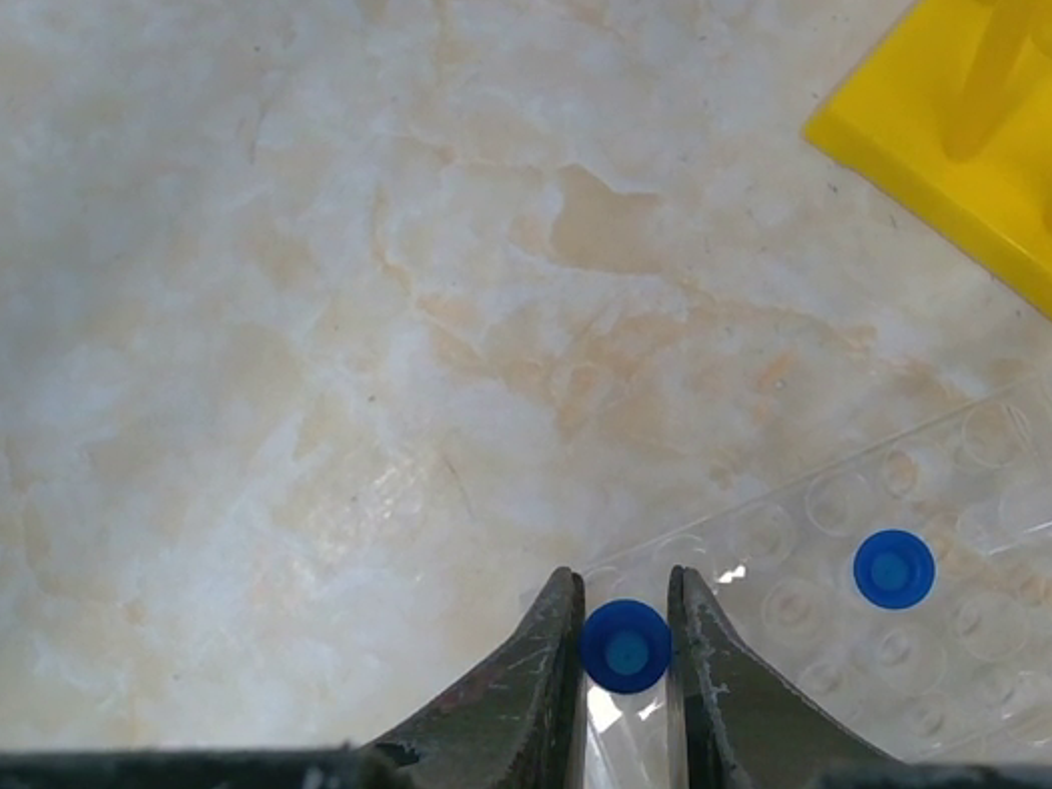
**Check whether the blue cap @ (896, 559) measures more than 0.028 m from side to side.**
no

